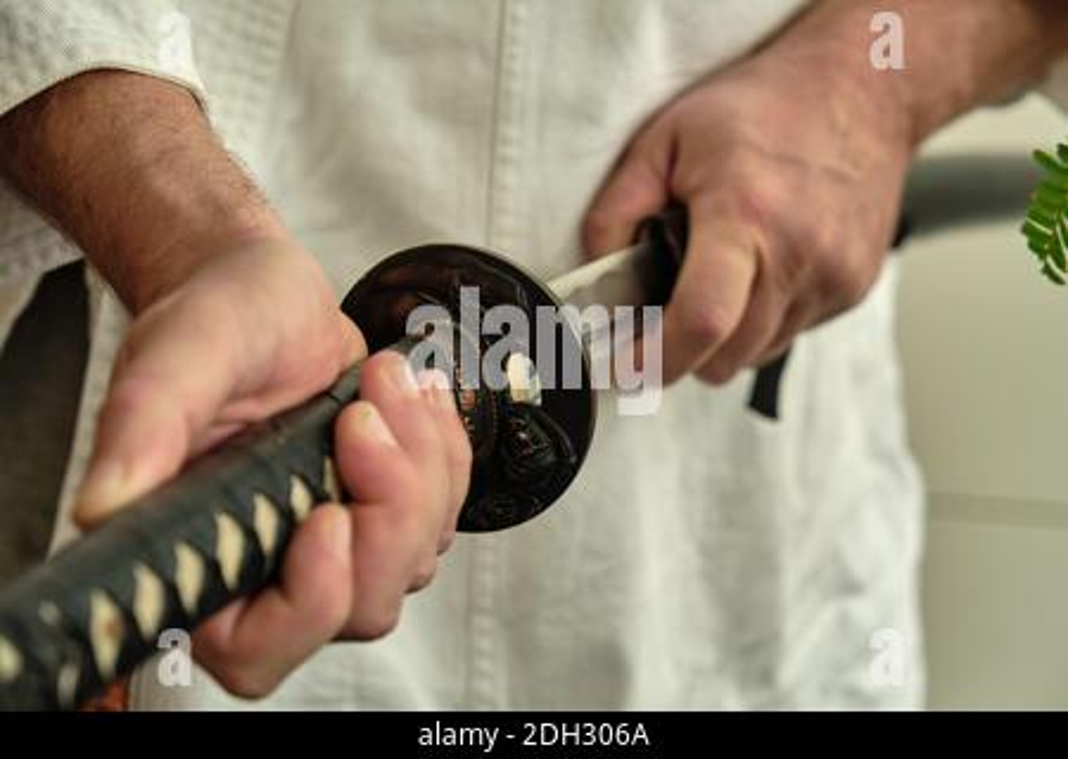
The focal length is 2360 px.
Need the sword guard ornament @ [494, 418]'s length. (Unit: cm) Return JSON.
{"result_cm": 7.7}

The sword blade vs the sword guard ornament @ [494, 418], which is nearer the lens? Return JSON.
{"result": "sword guard ornament"}

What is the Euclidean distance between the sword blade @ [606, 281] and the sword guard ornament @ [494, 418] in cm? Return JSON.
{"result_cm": 10.9}

